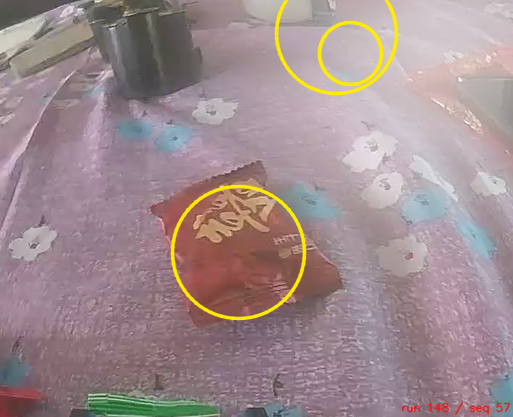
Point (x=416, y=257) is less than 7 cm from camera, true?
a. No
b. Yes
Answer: a
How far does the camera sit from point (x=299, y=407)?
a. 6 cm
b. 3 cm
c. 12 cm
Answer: c
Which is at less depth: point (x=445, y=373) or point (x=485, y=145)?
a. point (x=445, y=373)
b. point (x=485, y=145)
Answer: a
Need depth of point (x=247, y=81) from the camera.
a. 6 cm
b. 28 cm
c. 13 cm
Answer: b
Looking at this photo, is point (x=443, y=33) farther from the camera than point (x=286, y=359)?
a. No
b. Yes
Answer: b
